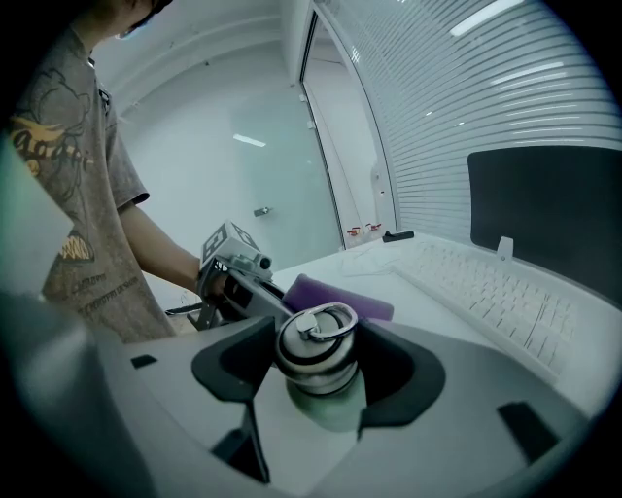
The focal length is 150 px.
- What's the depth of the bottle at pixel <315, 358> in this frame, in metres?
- About 0.085 m
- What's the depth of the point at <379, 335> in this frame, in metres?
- About 0.078 m
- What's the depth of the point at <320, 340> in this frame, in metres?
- About 0.093 m
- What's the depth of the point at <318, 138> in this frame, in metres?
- About 1.345 m
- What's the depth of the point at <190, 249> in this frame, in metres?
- About 1.527 m
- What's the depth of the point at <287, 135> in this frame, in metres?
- About 1.330 m
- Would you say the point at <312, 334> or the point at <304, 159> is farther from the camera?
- The point at <304, 159>
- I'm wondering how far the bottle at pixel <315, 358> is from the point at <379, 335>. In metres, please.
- About 0.045 m
